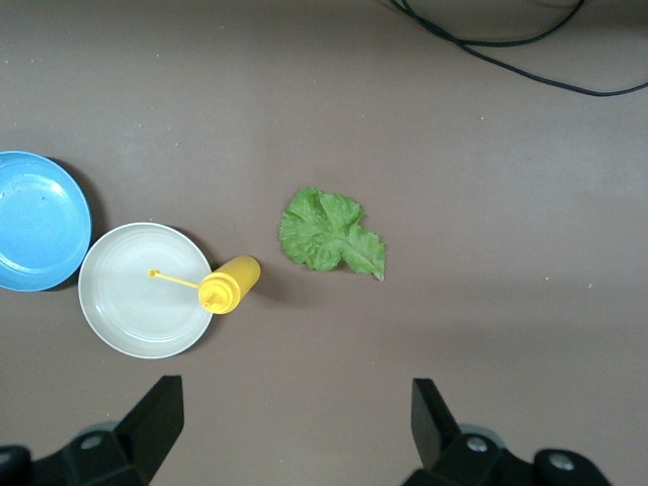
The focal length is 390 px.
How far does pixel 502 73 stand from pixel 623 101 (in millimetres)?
173

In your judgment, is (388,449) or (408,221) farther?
(388,449)

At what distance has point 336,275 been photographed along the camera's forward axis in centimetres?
57.3

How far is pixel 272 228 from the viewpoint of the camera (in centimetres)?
56.7

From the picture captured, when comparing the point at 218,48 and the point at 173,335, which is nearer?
the point at 218,48

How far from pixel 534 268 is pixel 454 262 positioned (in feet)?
0.385

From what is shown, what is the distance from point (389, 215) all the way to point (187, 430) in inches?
17.83

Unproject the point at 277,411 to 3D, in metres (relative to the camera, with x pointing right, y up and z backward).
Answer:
(-0.075, -0.256, -0.598)

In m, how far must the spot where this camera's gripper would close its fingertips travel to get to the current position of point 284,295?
0.417

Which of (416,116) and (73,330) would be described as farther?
(73,330)

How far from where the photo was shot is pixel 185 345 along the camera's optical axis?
56.2 cm

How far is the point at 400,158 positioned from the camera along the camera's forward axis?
55.3 centimetres

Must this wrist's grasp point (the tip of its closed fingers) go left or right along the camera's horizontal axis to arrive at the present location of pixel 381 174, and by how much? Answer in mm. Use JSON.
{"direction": "right", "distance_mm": 88}

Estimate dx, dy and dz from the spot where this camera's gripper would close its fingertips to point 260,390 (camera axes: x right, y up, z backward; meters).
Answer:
(-0.089, -0.162, -0.431)

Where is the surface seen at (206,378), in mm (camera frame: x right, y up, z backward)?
(-183, -203, -594)

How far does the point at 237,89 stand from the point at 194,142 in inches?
3.74

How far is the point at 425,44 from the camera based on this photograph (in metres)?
0.534

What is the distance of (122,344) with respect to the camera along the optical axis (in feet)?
1.868

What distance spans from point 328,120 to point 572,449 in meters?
0.618

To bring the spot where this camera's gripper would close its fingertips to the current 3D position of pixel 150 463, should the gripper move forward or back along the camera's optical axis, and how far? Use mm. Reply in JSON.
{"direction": "back", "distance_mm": 42}

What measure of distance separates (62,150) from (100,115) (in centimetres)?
7.6

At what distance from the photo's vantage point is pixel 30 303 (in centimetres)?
58.4

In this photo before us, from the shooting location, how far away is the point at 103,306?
1.873 feet

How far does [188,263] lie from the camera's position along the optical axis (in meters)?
0.565

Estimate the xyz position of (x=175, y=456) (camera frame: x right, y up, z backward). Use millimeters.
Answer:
(-237, -332, -610)
